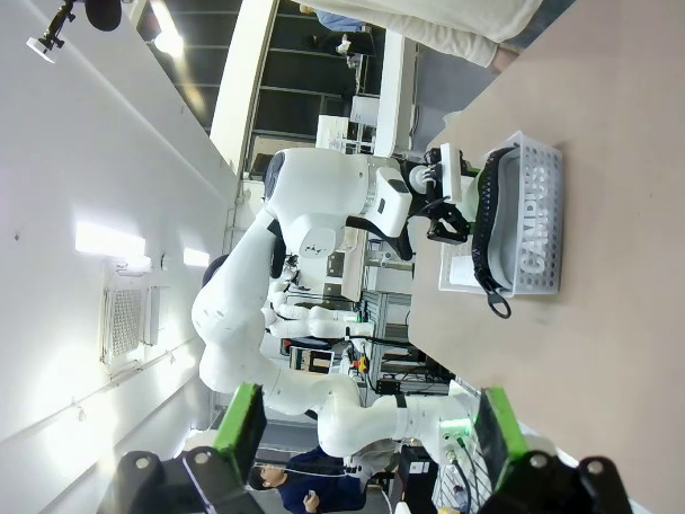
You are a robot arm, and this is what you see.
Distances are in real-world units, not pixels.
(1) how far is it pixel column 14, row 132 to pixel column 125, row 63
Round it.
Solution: About 1.8 metres
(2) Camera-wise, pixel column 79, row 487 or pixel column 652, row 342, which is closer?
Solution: Pixel column 652, row 342
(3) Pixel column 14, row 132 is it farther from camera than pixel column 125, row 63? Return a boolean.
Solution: False
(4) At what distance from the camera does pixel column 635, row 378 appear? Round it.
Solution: About 0.4 metres
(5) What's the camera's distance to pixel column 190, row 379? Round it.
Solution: About 5.3 metres
